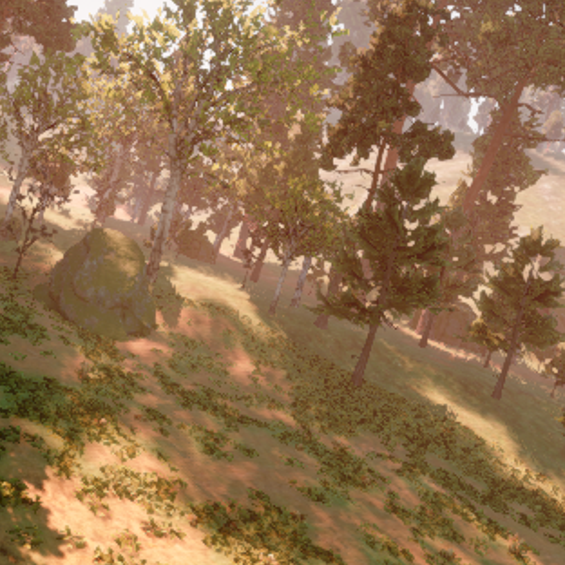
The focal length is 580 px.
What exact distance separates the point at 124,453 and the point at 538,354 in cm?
4668

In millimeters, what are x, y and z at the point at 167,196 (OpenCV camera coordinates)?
(-8017, -5979, 38678)

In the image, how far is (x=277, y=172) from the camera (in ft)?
167

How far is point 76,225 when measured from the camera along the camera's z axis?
5309cm

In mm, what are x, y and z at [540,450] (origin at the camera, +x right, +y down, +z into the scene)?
(14485, 9068, 39201)

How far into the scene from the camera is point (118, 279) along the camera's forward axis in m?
34.2

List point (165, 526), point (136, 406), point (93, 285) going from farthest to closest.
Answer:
point (93, 285), point (136, 406), point (165, 526)

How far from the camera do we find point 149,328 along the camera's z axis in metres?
34.2

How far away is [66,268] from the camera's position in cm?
3433

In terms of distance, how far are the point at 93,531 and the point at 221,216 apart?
4833 centimetres

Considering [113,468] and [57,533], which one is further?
[113,468]

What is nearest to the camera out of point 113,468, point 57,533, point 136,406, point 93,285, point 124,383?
point 57,533

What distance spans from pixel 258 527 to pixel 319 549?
78.5 inches

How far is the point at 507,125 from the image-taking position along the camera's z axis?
58015mm

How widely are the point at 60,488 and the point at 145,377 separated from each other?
36.6 ft

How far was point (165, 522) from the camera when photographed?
18415mm

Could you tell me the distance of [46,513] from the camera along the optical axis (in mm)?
15923

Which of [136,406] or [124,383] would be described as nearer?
[136,406]

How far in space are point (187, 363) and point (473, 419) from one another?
58.8 ft

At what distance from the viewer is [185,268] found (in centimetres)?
4652

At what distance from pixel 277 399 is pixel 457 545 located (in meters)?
11.0

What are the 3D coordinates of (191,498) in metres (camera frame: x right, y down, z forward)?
(-3.20, 6.81, 20.49)
